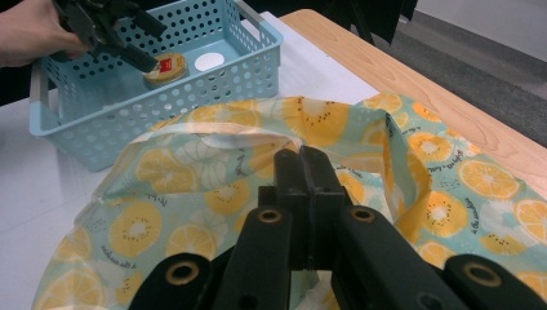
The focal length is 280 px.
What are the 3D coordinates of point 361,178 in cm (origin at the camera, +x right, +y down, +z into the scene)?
(9.6, 2.6, 30.2)

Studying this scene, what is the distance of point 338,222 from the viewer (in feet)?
0.24

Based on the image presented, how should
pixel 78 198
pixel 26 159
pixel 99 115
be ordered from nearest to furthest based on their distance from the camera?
1. pixel 99 115
2. pixel 78 198
3. pixel 26 159

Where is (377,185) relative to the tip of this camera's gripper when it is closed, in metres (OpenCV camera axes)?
(0.101, 0.026, 0.183)

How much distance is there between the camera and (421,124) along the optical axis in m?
0.33

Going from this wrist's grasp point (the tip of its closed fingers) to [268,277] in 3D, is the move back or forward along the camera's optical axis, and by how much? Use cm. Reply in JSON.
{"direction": "back", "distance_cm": 6.0}

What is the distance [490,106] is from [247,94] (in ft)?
4.23

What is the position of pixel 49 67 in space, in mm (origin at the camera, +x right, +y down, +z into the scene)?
(-308, -120, 384)

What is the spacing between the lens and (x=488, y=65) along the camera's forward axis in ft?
4.47

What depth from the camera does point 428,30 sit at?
159.9 cm

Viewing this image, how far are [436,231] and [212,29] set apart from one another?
1.494 feet

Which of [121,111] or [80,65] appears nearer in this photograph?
[121,111]

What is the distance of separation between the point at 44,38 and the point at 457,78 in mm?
1546

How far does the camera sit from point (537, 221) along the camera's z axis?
24.8 cm

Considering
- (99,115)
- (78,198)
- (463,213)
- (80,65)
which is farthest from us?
(80,65)

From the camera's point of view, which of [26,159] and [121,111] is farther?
[26,159]

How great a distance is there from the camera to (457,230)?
0.26 m

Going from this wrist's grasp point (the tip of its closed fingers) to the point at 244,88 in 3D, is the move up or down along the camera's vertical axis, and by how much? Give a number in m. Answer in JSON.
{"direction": "up", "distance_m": 0.092}

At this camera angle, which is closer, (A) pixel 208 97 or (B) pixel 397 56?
(A) pixel 208 97

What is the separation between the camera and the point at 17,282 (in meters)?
0.27

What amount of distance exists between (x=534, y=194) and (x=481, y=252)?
0.257 ft

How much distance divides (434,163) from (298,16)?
426 mm

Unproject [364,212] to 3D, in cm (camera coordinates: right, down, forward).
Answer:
(2.4, 1.5, 7.4)

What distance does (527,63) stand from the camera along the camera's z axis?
1276mm

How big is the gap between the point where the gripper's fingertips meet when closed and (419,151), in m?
0.25

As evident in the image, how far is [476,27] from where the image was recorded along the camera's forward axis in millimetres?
1397

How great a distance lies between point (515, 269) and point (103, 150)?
1.397ft
